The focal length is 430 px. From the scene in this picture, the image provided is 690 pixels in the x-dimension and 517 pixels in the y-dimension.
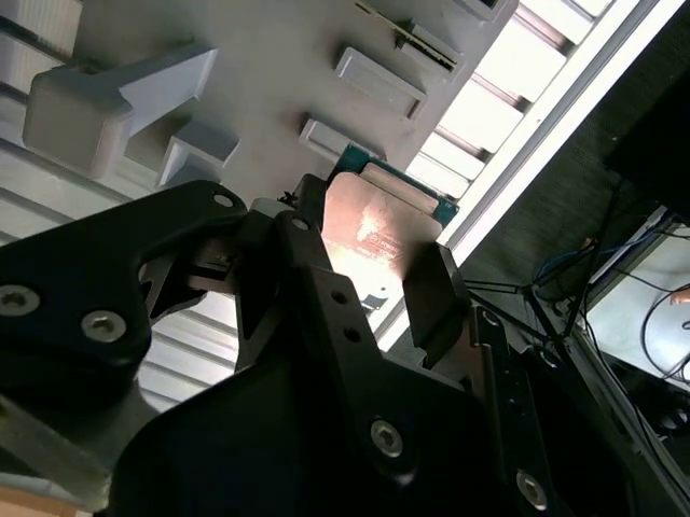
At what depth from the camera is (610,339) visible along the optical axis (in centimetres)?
131.6

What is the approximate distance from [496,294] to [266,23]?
119.6cm

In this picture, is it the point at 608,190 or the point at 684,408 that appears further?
the point at 684,408

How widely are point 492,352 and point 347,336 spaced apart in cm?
3.8

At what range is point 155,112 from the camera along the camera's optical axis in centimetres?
20.9

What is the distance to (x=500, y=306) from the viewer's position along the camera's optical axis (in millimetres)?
1324

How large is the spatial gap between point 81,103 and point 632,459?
17.9 centimetres

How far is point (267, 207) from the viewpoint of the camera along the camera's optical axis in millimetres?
119

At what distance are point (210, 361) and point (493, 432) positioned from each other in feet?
1.21

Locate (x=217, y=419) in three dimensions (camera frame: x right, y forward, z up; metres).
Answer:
(-0.018, 0.061, -0.023)

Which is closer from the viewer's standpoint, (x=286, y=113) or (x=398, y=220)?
(x=398, y=220)

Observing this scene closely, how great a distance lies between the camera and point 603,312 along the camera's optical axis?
1.25m

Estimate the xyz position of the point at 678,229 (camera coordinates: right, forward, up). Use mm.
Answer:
(865, 1090, 68)

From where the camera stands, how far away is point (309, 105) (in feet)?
0.90

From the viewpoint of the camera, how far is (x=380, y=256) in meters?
0.15

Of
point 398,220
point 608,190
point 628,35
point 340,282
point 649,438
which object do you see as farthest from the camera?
point 608,190

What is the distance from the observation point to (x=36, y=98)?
138mm

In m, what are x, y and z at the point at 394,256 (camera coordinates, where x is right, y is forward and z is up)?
(0.018, 0.152, 0.000)

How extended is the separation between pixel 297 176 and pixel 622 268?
1188 millimetres

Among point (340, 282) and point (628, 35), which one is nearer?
point (340, 282)

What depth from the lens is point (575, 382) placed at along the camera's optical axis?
10.4 centimetres

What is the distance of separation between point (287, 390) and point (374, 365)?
0.61 inches

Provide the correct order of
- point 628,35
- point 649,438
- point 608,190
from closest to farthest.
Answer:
point 628,35
point 649,438
point 608,190
